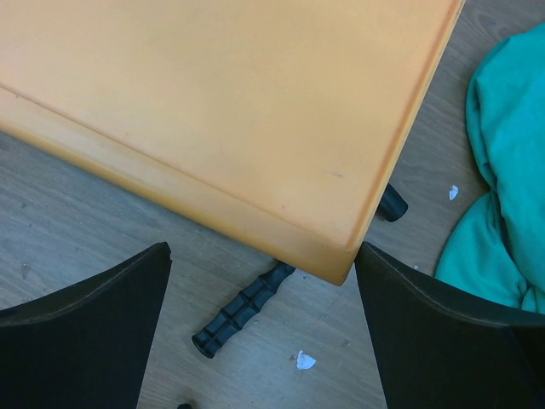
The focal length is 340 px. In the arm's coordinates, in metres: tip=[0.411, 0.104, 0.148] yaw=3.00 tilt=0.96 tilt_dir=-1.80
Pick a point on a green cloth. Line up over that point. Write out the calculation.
Green cloth: at (492, 259)
Spot straight below the gripper: (261, 250)
Offset right in the image ≈ 0.207 m
Offset up in the image ≈ -0.017 m
Image right, in the arm's axes = (cos(yaw), sin(yaw)) = (cos(3.00), sin(3.00)) = (-0.990, 0.141)
Image up, in the arm's axes = (-sin(yaw), cos(yaw)) = (-0.141, -0.990)
Move = offset right × image right + offset up × image up = 0.207 × (-0.990, 0.141) + (-0.017) × (-0.141, -0.990) = (-0.203, 0.046) m
Target = tip + move = (0.411, 0.104) + (-0.203, 0.046) = (0.208, 0.150) m
Length of the move = √((-0.203)² + 0.046²) = 0.208 m
Already lined up (within 0.02 m)? 0.208 ≥ 0.02, so no
